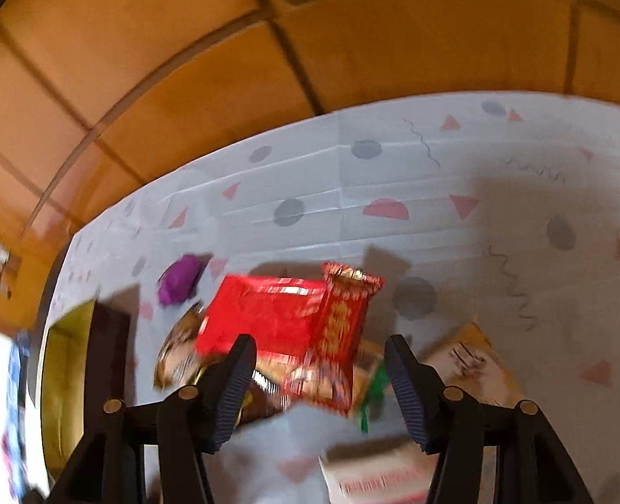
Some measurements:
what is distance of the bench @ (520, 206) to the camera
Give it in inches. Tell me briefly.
The depth of the bench @ (520, 206) is 6.8 inches.
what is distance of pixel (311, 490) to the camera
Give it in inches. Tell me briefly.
The depth of pixel (311, 490) is 5.0 inches.
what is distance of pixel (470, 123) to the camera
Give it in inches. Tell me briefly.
The depth of pixel (470, 123) is 9.0 inches.
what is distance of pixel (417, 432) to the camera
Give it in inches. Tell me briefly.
The depth of pixel (417, 432) is 2.5 inches.
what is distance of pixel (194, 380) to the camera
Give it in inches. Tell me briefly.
The depth of pixel (194, 380) is 6.3 inches.
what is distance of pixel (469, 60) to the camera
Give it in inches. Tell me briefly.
The depth of pixel (469, 60) is 9.2 inches.
